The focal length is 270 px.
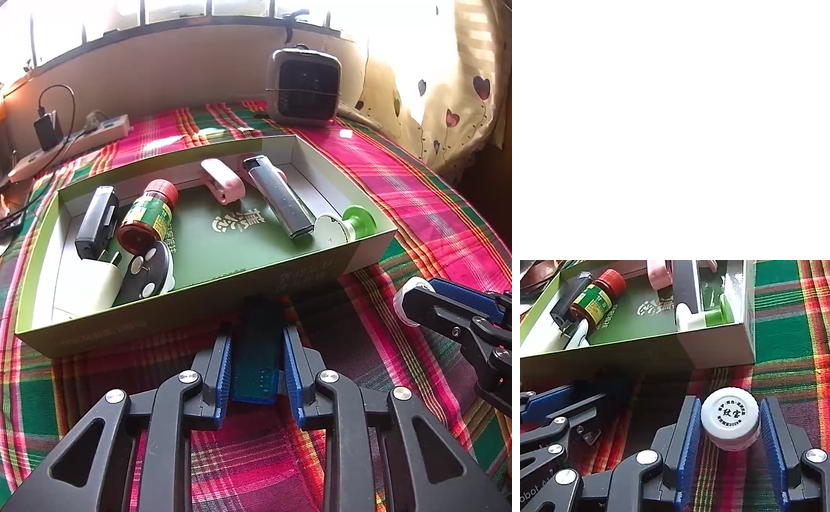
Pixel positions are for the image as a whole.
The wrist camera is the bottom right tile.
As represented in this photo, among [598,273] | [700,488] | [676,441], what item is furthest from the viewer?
[598,273]

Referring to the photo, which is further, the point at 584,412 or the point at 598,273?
the point at 598,273

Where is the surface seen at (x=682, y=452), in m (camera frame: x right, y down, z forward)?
(0.002, 0.022, 0.089)

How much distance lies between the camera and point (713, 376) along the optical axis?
0.165 metres

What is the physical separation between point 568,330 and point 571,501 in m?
0.215

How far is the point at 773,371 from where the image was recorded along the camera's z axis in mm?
148

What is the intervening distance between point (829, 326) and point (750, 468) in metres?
0.100

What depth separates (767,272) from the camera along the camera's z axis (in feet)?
0.658

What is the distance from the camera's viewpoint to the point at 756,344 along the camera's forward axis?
0.165 metres

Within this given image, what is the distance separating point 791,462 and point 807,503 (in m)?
0.015

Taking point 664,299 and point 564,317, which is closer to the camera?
point 664,299

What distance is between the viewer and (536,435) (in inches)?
5.00

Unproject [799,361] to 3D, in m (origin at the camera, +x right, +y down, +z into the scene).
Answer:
(0.071, -0.013, 0.145)

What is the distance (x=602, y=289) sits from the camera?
0.241 metres

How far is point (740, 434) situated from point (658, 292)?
17.3cm

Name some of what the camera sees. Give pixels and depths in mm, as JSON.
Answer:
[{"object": "small white jar", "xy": [731, 422], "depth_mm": 119}]

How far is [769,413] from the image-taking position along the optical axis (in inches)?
4.17

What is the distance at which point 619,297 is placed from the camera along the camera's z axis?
262 millimetres
